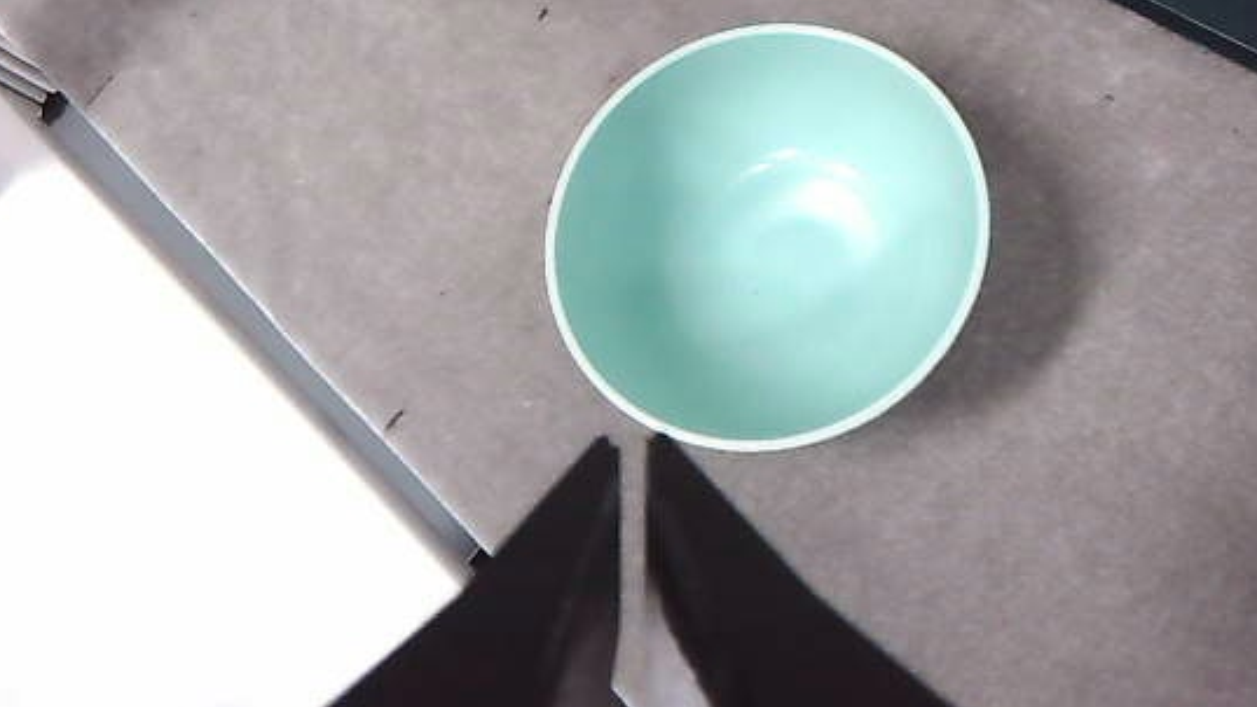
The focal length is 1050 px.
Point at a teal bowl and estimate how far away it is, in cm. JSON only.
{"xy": [766, 225], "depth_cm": 32.9}
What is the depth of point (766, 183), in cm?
32.9
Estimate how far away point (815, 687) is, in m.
0.073
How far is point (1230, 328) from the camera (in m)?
0.282
